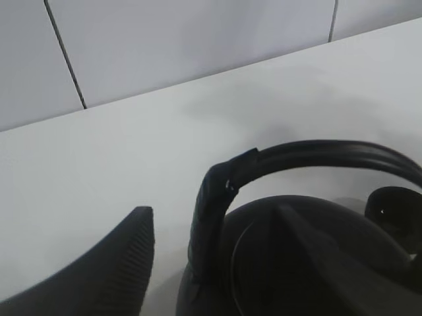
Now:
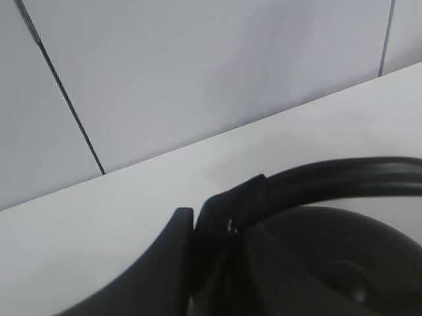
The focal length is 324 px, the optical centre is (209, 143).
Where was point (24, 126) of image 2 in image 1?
[16, 51]
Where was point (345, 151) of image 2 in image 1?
[295, 95]
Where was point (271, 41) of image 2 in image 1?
out of view
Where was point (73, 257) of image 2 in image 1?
[60, 167]
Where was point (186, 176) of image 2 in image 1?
[160, 111]
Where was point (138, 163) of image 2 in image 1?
[116, 101]
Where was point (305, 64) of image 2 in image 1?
[267, 24]
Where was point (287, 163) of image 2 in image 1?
[247, 103]
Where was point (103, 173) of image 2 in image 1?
[85, 107]
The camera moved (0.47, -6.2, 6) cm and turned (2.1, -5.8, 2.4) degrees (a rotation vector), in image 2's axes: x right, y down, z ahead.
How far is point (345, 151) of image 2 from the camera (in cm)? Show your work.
Match in image 1: (295, 95)
Lens distortion: small
Without the rotation = (295, 95) rotated by (-2.1, 5.8, -2.4) degrees = (329, 101)
Disparity in y = 101 - 151 = -50 px
Pixels from centre = 101 - 143 = -42 px
Depth = (focal length * move down - pixels from centre * move ahead) / disparity = (324 * (-6.2) - (-42) * 6) / (-50) = (-2008.8 - (-252)) / (-50) = -1756.8 / (-50) = 35.1 cm
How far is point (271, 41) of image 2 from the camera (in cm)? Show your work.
Match in image 1: out of view, so can't triangulate
Depth by eye ~ 37.7 cm
